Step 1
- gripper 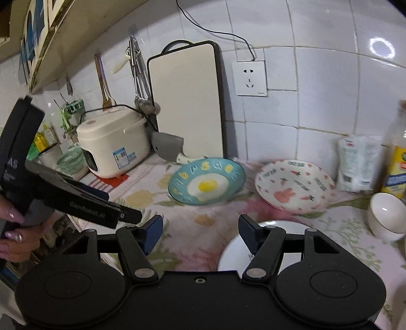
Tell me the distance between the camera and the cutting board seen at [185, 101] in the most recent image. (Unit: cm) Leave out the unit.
53.6
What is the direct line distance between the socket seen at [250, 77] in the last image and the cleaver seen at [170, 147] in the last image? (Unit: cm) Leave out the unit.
35.8
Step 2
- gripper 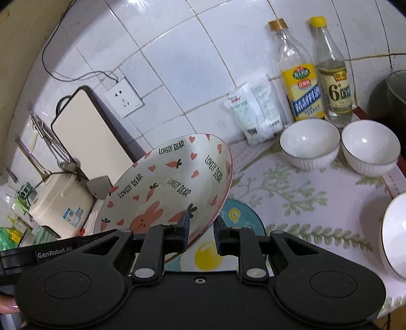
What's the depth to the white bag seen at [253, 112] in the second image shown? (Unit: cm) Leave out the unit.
39.2
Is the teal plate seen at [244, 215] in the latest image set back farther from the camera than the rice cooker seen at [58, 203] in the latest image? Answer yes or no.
No
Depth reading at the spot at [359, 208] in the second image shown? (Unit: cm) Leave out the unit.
21.1
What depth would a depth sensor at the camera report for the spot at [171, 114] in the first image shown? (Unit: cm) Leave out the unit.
59.3
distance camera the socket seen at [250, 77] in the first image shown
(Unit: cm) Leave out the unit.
41.3
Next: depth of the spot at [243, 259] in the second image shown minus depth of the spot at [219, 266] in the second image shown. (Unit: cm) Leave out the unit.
-20.5
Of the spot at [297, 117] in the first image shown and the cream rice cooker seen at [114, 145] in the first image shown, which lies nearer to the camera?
spot at [297, 117] in the first image shown
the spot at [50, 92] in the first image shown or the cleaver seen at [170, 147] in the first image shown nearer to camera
cleaver seen at [170, 147] in the first image shown
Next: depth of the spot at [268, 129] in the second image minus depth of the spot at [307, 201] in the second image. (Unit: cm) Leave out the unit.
12.6
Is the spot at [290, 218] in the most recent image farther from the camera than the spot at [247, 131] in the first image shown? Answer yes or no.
No
